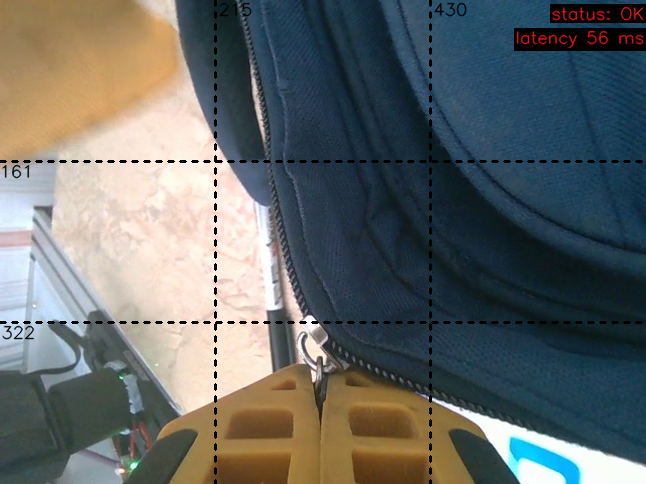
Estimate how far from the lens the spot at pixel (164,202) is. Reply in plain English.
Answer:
The camera sees the spot at pixel (164,202) at a depth of 13.0 in.
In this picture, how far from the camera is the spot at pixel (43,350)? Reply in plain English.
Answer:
The camera sees the spot at pixel (43,350) at a depth of 23.3 in.
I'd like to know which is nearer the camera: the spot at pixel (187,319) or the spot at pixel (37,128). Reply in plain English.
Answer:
Of the spot at pixel (37,128) and the spot at pixel (187,319), the one nearer the lens is the spot at pixel (37,128).
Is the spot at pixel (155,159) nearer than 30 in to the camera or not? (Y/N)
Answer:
Y
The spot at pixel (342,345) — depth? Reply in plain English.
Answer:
The distance between the lens and the spot at pixel (342,345) is 3.2 in.
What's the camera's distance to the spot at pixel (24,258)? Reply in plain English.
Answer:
By my estimate, the spot at pixel (24,258) is 22.4 in from the camera.
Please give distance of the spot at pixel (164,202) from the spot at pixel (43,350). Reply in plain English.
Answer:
The segment joining the spot at pixel (164,202) and the spot at pixel (43,350) has a length of 17.1 in.
